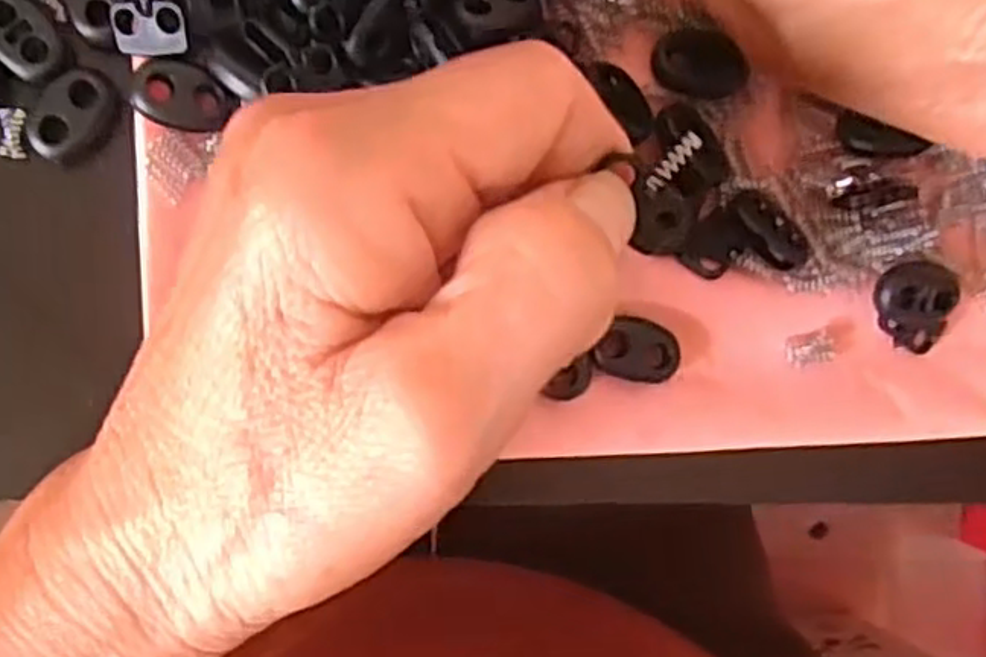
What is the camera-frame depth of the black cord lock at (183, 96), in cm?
21.0
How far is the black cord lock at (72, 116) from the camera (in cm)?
21.0
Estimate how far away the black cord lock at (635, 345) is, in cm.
22.5
